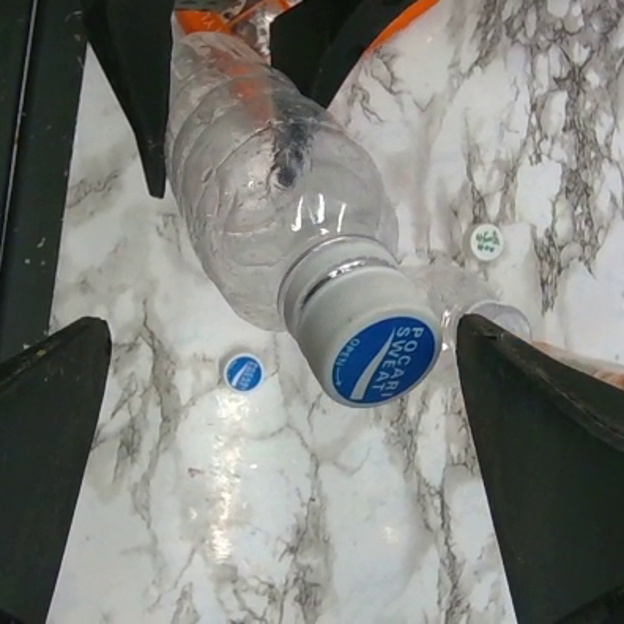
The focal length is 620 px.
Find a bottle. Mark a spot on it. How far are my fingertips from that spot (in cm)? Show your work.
Where the fingertips would meet: at (279, 331), depth ≈ 14.9 cm
Bottle: at (286, 207), depth ≈ 16.0 cm
Forward = object depth - fingertip depth = 16.0 - 14.9 = 1.1 cm
Right of the fingertips ≈ 0.1 cm
Down from the fingertips ≈ -3.0 cm
Total distance = √(forward² + right² + down²) = √(1.1² + 0.1² + (-3.0)²) = 3.2 cm
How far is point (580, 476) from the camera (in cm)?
8.2
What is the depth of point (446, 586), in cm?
48.5
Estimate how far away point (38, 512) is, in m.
0.109
